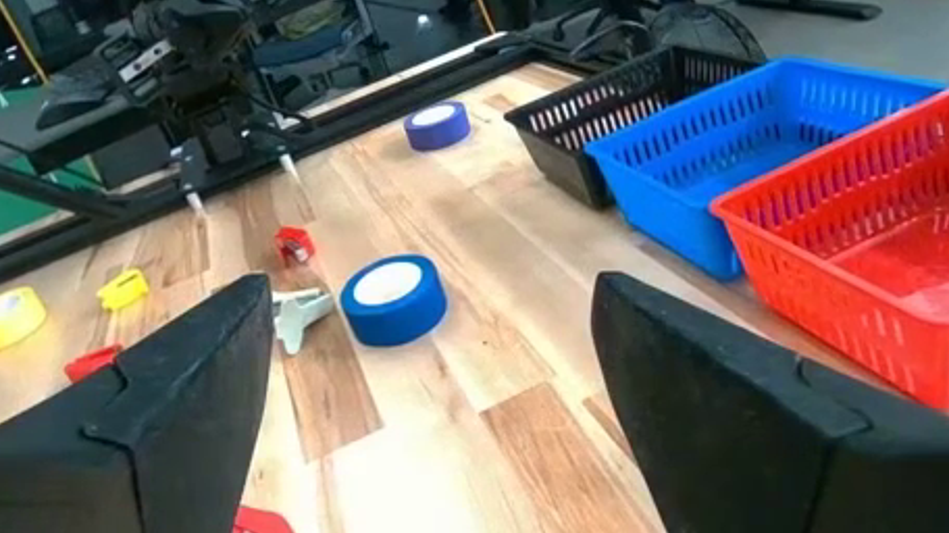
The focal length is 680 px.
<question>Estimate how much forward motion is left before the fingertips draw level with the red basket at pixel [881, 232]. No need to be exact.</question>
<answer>0.21 m more.</answer>
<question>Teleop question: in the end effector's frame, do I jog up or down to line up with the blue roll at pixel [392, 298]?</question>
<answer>Move the gripper down.</answer>
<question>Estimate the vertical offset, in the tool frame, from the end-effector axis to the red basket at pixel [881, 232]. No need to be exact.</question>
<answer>The gripper should go 0.08 m down.</answer>
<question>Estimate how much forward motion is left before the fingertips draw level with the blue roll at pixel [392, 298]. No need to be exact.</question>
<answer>0.25 m more.</answer>
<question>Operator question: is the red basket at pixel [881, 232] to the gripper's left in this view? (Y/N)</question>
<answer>N</answer>
